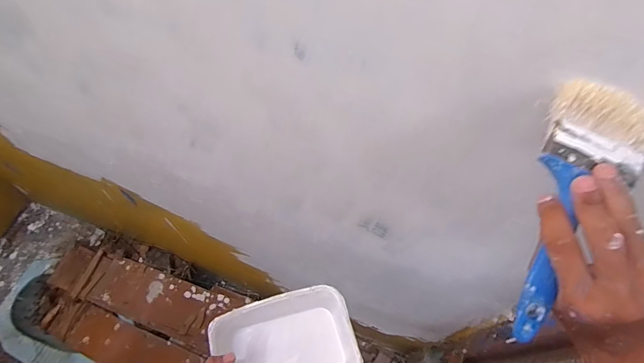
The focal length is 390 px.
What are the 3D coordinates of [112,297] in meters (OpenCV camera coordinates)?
(-0.763, 0.421, 1.359)

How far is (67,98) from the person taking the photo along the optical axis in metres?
0.62

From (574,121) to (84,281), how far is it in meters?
1.61

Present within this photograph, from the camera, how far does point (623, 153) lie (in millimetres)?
294

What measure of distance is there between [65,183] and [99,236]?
0.24 m

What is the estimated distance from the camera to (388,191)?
0.53m

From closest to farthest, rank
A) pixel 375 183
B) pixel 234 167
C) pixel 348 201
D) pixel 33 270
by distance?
pixel 375 183, pixel 348 201, pixel 234 167, pixel 33 270

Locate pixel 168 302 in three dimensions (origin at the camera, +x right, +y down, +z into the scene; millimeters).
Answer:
(-568, 449, 1387)

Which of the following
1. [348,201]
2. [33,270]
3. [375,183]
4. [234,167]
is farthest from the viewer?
[33,270]

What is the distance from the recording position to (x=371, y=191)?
548 millimetres

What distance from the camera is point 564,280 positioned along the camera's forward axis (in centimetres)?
27.3

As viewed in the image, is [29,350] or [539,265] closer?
[539,265]

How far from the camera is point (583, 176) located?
0.948 feet

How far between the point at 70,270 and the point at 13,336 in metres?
0.29

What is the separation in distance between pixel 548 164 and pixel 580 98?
51 mm

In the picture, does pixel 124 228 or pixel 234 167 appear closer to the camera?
pixel 234 167

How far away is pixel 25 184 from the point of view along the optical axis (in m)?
1.43

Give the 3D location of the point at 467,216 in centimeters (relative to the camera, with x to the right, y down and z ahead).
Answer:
(18.5, 4.5, 50.1)

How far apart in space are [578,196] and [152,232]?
1.46 m

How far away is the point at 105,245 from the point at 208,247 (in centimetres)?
45.6

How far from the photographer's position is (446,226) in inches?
21.51

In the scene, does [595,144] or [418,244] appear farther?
[418,244]

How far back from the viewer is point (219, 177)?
0.69 metres
